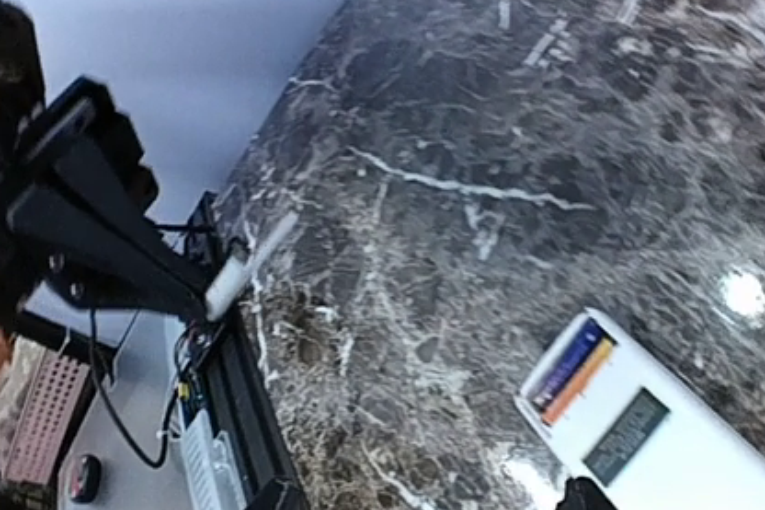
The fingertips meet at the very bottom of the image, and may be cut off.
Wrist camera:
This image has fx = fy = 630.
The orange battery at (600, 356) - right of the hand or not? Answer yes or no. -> yes
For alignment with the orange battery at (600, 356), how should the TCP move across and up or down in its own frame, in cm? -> 7 cm to the right, 8 cm down
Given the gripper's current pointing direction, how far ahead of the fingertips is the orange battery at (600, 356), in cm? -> around 13 cm
